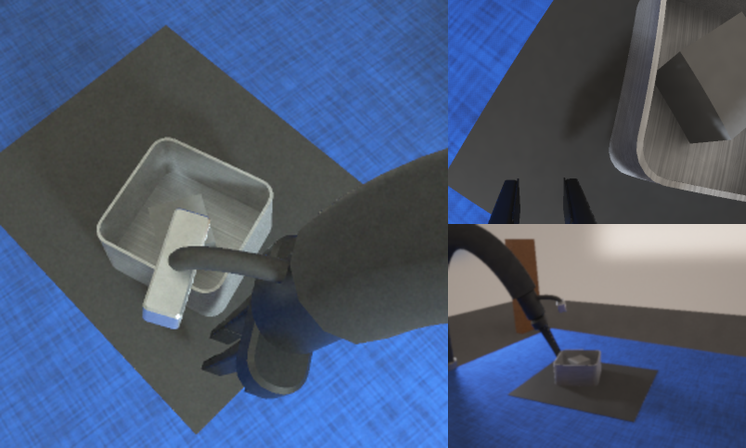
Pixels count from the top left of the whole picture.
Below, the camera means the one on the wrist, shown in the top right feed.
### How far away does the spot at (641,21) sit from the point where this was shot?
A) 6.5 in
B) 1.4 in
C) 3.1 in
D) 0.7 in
A) 6.5 in

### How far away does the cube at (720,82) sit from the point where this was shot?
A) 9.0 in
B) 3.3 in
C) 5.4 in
C) 5.4 in

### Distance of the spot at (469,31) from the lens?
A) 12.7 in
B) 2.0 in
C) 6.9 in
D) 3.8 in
C) 6.9 in

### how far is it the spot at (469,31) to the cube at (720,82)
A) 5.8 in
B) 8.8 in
A) 5.8 in

